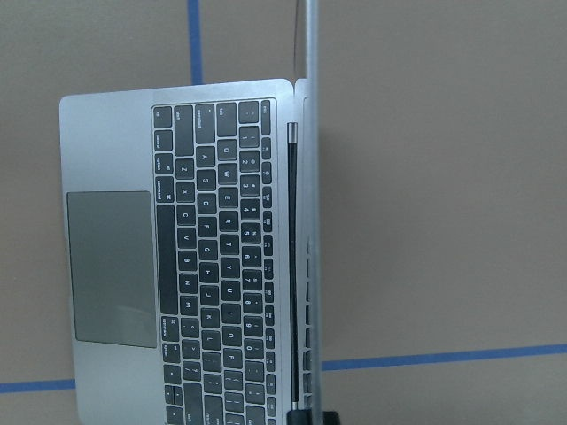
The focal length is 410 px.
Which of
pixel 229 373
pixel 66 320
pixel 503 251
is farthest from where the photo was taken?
pixel 503 251

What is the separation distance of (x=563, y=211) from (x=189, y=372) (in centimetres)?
38.7

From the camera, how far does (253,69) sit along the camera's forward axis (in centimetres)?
36.9

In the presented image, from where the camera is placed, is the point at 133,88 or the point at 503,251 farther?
the point at 503,251

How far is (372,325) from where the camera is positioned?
1.332 feet

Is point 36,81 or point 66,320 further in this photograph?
point 66,320

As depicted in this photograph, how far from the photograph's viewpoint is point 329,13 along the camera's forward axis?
0.367 m

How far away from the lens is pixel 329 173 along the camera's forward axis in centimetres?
38.5

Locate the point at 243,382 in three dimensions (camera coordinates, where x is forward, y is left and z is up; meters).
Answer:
(0.354, 0.035, -0.145)

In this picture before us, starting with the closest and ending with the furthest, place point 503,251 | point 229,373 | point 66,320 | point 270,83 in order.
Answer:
1. point 270,83
2. point 229,373
3. point 66,320
4. point 503,251

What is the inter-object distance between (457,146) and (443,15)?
119mm

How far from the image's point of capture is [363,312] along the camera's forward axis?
0.404 meters

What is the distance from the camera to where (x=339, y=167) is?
0.385 m

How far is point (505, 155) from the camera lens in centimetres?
39.1

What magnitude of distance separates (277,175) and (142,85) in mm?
150

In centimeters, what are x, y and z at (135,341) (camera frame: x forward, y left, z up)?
(36.9, 13.3, -11.4)

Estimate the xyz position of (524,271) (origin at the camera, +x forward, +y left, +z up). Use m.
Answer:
(0.406, -0.238, -0.057)

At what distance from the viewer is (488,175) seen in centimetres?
39.3

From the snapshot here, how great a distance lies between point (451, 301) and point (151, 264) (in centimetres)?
28.8

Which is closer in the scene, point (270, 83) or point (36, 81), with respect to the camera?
point (270, 83)

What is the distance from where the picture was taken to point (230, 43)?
1.197 ft

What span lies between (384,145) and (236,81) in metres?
0.148

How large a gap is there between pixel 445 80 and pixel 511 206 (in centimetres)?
13.8
